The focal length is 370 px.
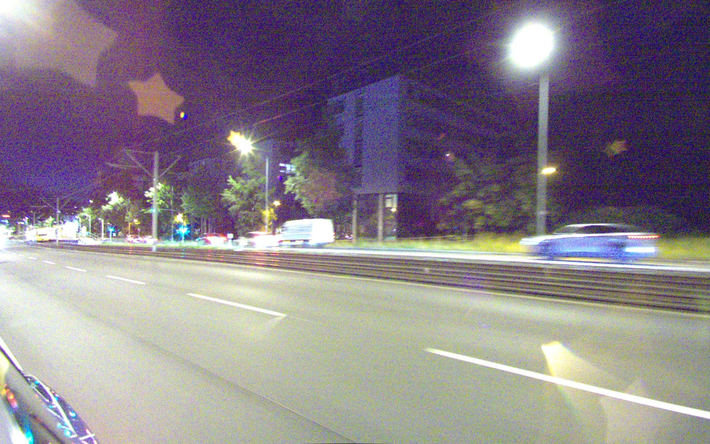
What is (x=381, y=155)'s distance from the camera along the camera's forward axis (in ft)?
154

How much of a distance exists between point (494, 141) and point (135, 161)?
177 feet

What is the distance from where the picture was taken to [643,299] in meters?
7.33

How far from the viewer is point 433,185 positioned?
50298 mm

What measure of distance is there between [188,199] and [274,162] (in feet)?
54.8

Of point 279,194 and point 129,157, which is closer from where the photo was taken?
point 129,157

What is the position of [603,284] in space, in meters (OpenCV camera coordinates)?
(5.80, 1.41, 8.43)

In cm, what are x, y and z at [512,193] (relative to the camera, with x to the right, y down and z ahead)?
(1371, -222, 3111)

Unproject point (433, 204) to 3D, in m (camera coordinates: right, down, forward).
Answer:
(11.53, -2.23, 50.45)

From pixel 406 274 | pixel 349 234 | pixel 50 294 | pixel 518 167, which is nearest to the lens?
pixel 50 294

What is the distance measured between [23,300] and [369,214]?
4273 centimetres

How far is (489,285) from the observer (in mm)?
9173

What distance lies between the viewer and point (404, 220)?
154 ft

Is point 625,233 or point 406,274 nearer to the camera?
point 406,274

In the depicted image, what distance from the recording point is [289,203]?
72538 mm

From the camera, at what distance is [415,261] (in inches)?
589

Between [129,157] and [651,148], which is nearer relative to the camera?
[129,157]

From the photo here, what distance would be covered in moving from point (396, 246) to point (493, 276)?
2038cm

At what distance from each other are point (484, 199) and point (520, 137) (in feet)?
19.3

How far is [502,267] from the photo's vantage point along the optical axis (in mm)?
11138

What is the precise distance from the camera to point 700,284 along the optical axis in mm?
8335

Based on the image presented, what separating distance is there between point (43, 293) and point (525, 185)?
30615mm

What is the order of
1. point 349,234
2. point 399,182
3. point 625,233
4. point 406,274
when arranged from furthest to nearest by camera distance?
point 349,234 > point 399,182 > point 625,233 > point 406,274
